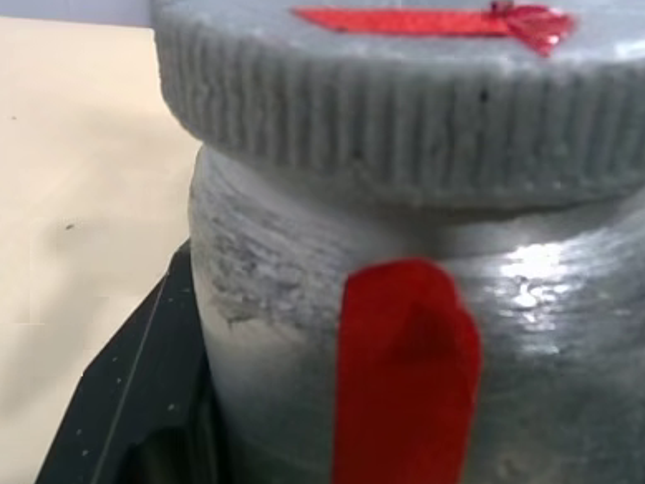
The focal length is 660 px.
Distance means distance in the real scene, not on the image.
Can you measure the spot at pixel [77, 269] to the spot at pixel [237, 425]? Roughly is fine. approximately 306 millimetres
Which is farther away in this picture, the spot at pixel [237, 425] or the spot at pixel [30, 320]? the spot at pixel [30, 320]
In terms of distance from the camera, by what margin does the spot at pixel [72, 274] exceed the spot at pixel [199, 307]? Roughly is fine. approximately 277 millimetres
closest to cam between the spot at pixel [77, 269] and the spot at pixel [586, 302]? the spot at pixel [586, 302]
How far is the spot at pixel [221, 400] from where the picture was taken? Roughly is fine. approximately 65 millimetres
